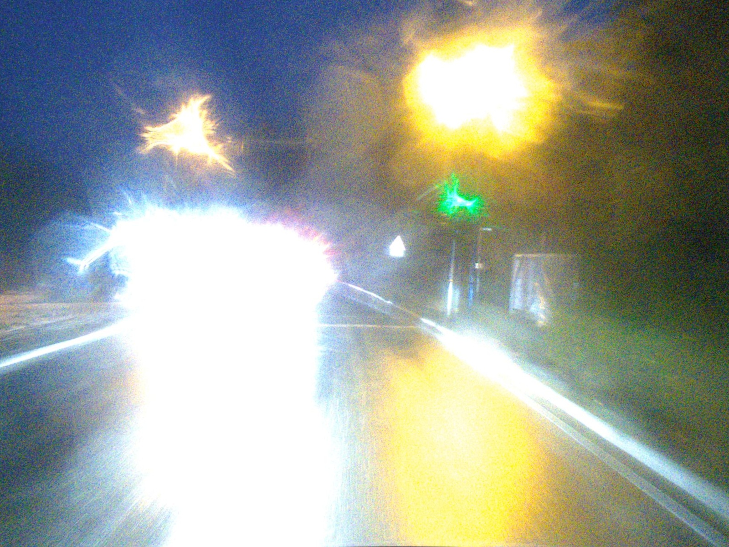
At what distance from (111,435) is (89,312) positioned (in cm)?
1530

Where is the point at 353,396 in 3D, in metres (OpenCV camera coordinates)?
(-0.13, 1.38, 8.67)

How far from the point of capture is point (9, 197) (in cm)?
3897

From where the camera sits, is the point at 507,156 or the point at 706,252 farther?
the point at 507,156

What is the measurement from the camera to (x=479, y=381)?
995 cm

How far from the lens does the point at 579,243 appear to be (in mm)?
12151

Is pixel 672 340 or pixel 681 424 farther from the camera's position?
pixel 672 340

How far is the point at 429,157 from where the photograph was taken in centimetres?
4054

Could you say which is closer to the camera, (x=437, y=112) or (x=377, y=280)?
(x=377, y=280)

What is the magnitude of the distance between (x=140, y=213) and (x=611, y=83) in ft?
61.6

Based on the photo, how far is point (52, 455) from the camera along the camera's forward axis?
238 inches

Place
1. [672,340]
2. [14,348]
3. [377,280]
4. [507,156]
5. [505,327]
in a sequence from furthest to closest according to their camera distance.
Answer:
[377,280], [507,156], [505,327], [14,348], [672,340]

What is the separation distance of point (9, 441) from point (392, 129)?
45.3 meters

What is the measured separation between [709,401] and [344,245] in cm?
3365

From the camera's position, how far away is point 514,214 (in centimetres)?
3131

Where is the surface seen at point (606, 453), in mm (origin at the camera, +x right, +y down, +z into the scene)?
(2059, 1459, 6195)

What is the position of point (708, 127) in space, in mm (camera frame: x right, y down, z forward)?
(3321, -1341, 6964)

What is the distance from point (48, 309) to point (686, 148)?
60.6ft

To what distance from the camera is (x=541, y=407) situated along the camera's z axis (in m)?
8.01

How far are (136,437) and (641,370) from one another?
6.03 m

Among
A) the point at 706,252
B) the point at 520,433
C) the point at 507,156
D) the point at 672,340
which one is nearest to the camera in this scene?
the point at 520,433

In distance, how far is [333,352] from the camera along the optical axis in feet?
42.3

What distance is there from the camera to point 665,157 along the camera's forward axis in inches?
278
